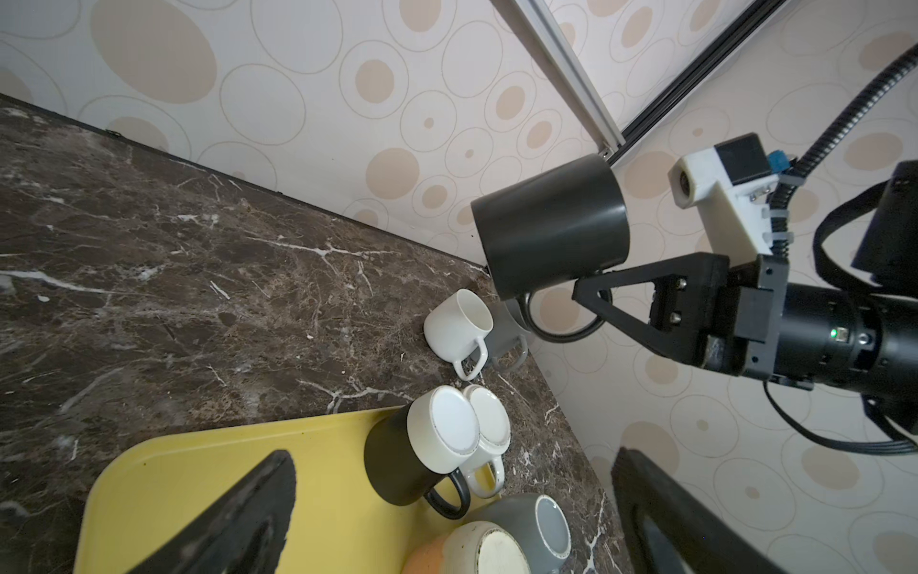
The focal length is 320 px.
**Question:** The yellow tray at (349, 533) is fixed in place; which horizontal direction should the grey mug at (527, 515) be shifted to reach it?
**Answer:** Left.

**Question:** Is the white cup at (457, 324) too wide relative to a 8 cm gripper opening? Reply YES or NO.
**Answer:** YES.

**Question:** Camera directions only: what left/right, up/down and forward/back move takes the yellow tray at (349, 533) to the white cup at (457, 324)? Give it in cm.
**Answer:** Right 10.0 cm, up 15.7 cm, forward 20.6 cm.

**Question:** From the black mug at (419, 445), in which camera directions and by how much does the grey mug at (527, 515) lie? Left/right, up/down, forward/back please. Give it in cm.
**Answer:** Right 10.7 cm, down 7.4 cm, forward 1.8 cm.

